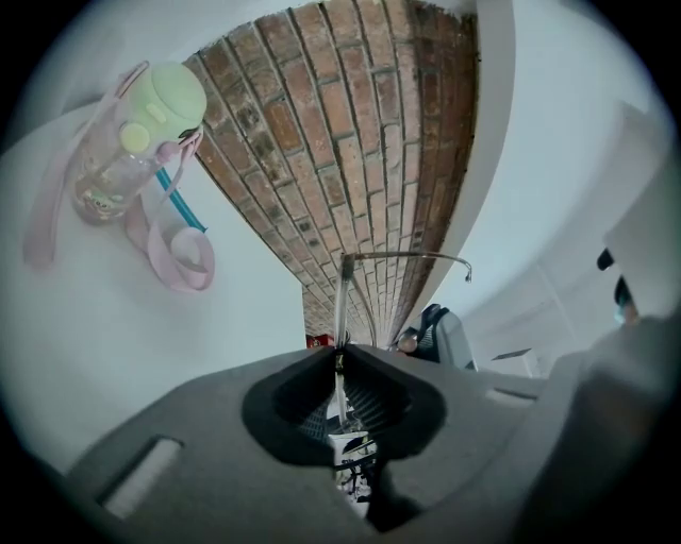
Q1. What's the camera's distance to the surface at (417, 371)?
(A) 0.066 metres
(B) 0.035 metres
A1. A

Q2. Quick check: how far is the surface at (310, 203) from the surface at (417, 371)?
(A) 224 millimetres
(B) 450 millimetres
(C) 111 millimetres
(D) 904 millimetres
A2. B

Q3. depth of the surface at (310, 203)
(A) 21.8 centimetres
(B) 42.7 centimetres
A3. B

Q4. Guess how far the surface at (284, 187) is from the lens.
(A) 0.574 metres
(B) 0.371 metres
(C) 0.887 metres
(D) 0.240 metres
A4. B

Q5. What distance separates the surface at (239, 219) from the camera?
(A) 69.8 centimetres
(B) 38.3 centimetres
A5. B

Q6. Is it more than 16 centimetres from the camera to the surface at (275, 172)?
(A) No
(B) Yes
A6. B

